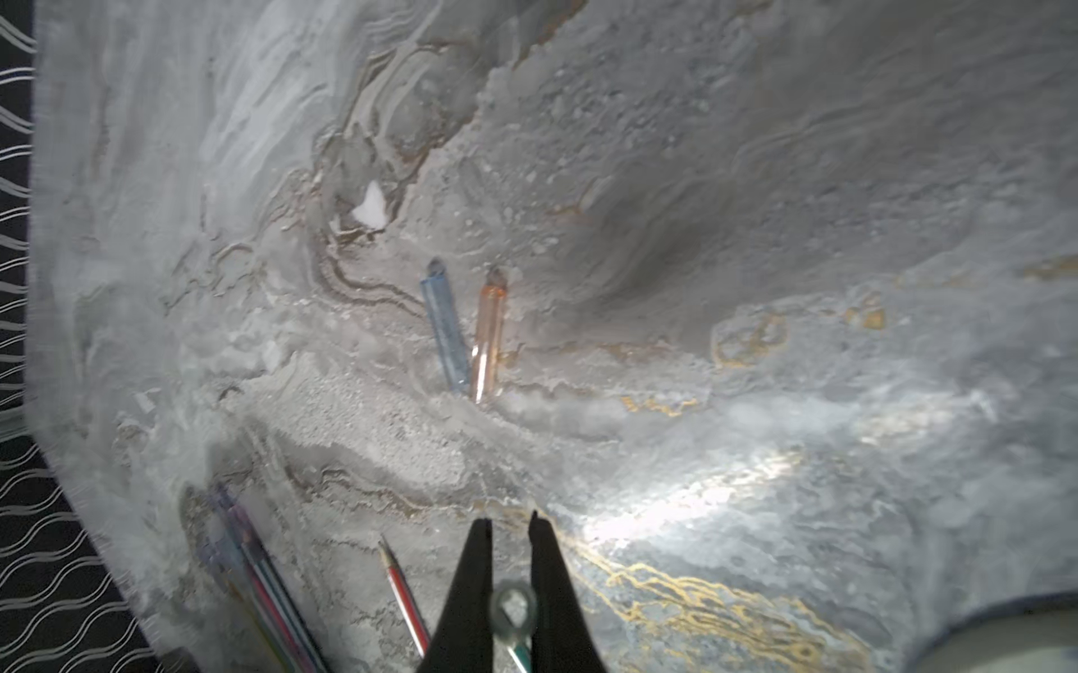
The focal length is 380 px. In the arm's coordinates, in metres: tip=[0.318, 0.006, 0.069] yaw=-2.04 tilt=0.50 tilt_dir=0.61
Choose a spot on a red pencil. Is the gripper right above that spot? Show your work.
Red pencil: at (406, 601)
Where the gripper would land: (592, 431)
Offset right in the image ≈ -0.112 m
Offset up in the image ≈ -0.134 m
Image right, in the arm's axes = (cos(yaw), sin(yaw)) = (cos(-2.04), sin(-2.04)) = (-0.452, -0.892)
Image up, in the arm's axes = (-sin(yaw), cos(yaw)) = (0.892, -0.452)
Move = offset right × image right + offset up × image up = -0.112 × (-0.452, -0.892) + (-0.134) × (0.892, -0.452) = (-0.069, 0.160) m
Goal = tip + move = (0.318, 0.006) + (-0.069, 0.160) = (0.249, 0.166) m
Length of the move = √((-0.069)² + 0.160²) = 0.174 m
Lined up (within 0.02 m)? 0.174 ≥ 0.02, so no
